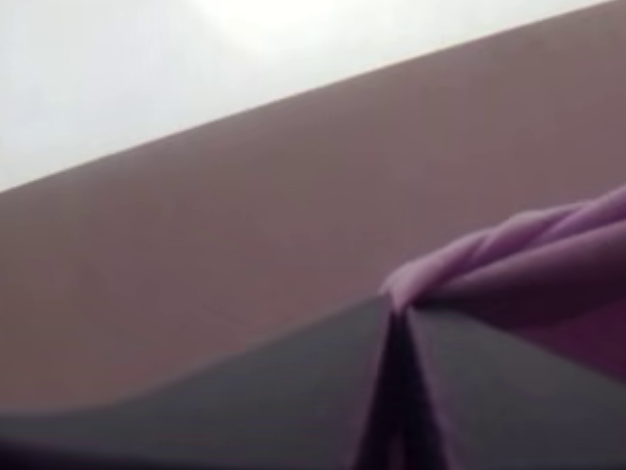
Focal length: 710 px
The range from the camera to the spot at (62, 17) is 44.4 cm.
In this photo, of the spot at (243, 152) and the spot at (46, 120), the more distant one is the spot at (46, 120).
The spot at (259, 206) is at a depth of 35.6 cm.
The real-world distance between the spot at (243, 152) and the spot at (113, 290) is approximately 10.2 cm.
